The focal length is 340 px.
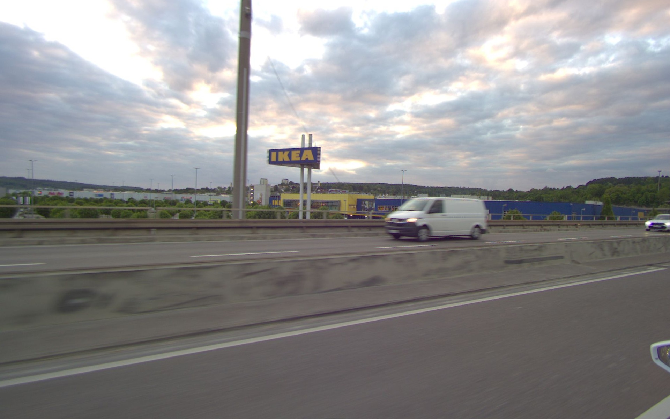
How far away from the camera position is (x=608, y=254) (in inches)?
429

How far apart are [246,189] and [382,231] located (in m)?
8.08

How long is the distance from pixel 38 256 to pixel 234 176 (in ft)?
37.7

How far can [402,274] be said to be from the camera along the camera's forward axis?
6546 millimetres

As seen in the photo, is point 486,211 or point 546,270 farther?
point 486,211

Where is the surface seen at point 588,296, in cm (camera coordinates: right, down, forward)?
(459, 148, 628)

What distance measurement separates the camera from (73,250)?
31.2 ft

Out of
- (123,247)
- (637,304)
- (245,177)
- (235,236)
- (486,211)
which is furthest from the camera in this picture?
(245,177)

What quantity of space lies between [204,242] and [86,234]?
153 inches

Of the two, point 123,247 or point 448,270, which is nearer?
point 448,270

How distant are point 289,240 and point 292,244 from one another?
129 centimetres

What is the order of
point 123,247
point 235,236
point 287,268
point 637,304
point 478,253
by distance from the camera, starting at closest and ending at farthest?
point 287,268 < point 637,304 < point 478,253 < point 123,247 < point 235,236

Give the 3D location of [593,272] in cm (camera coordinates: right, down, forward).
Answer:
(658, 150, 884)

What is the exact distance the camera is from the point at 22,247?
9929 mm

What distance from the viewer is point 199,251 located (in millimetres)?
9914

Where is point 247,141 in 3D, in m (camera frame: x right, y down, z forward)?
(-5.10, -3.83, 19.40)

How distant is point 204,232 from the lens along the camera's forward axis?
44.7ft

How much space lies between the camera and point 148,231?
12.7 meters

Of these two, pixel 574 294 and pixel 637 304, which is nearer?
pixel 637 304

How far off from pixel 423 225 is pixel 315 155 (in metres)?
56.4

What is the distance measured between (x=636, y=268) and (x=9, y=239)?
18415mm

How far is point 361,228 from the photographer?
17484 millimetres

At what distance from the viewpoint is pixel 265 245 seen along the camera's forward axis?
1148 centimetres
